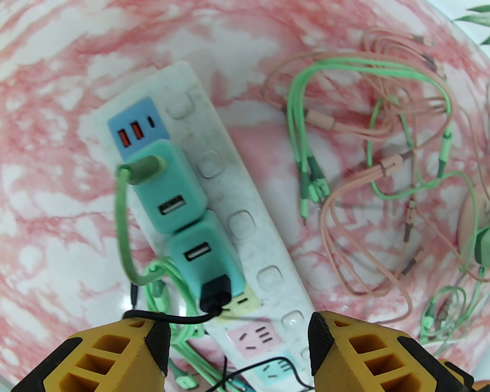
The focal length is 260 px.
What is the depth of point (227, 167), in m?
0.16
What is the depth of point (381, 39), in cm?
18.2
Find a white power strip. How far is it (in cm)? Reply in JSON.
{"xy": [274, 309], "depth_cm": 17.0}
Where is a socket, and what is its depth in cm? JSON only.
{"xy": [257, 338], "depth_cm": 17.1}
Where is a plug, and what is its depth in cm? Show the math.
Location: (201, 251)
Opposite edges: (188, 226), (229, 301)
Apparent size = sqrt((229 - 188)^2 + (301 - 226)^2) = 85 px
Real size ≈ 3.8 cm
Depth = focal length * real size / apparent size = 260 * 3.8 / 85 = 11.6 cm
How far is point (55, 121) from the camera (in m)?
0.17
